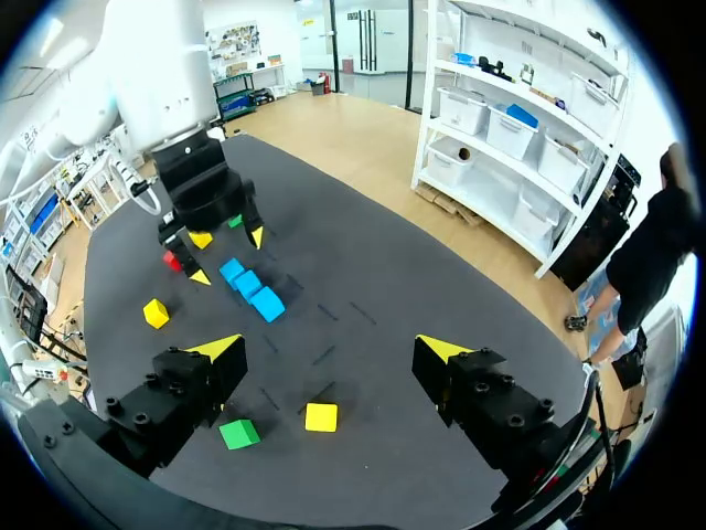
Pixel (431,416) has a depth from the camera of 20.8 cm.
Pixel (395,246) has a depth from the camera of 36.2 cm.
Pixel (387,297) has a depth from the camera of 31.0 cm.
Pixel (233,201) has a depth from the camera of 18.2 cm.
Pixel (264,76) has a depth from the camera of 279.7 cm.
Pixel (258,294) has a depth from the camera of 28.7 cm.
